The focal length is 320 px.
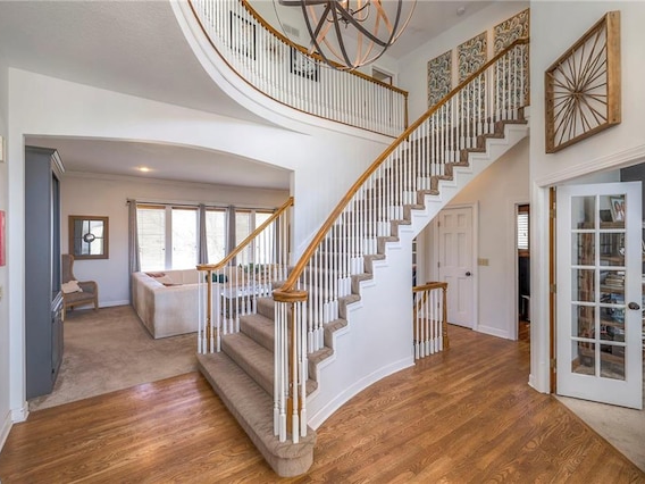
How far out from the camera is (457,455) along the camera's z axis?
2194 millimetres

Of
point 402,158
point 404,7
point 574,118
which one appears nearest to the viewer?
point 574,118

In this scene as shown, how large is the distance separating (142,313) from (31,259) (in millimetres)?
2740

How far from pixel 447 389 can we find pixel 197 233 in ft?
20.7

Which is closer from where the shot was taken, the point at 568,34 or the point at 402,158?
the point at 568,34

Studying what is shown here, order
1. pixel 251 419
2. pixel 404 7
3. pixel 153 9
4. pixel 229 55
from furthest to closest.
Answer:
pixel 404 7 > pixel 229 55 > pixel 251 419 > pixel 153 9

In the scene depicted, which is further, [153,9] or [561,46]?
[561,46]

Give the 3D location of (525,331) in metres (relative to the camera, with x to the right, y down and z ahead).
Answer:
(3.10, 1.37, 5.01)

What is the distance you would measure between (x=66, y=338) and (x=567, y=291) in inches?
241

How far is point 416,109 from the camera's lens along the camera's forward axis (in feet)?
20.4

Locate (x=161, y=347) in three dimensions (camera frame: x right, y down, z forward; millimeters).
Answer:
(-2135, 1391, 4105)

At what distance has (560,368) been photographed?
3048mm

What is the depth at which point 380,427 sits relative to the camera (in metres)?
2.48

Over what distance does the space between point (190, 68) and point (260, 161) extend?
143 cm

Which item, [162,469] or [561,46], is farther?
[561,46]

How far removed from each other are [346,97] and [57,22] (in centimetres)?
365

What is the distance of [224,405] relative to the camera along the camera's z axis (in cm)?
276

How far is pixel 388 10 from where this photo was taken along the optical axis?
210 inches

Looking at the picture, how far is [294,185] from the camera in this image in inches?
165

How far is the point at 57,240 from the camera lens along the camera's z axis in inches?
129

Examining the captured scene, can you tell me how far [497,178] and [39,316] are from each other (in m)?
5.77

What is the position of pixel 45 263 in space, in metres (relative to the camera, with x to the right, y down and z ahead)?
(-2.47, 0.19, 2.73)

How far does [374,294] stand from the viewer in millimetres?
3249
